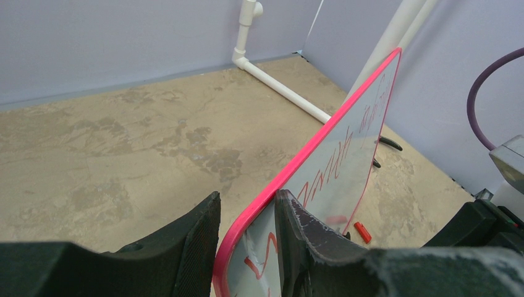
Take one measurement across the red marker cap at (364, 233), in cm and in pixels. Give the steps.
Actual size: about 4.3 cm
Endpoints: (356, 222), (370, 241)
Apparent size = sqrt((370 - 356)^2 + (241 - 222)^2) = 24 px
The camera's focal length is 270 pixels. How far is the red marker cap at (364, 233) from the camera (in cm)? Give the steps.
Distance = focal length * actual size / apparent size = 270 * 4.3 / 24 = 48.4 cm
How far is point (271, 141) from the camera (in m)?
0.608
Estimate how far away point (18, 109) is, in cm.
47.0
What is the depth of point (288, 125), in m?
0.663
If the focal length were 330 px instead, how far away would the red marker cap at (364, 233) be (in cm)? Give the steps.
Distance = focal length * actual size / apparent size = 330 * 4.3 / 24 = 59.1 cm
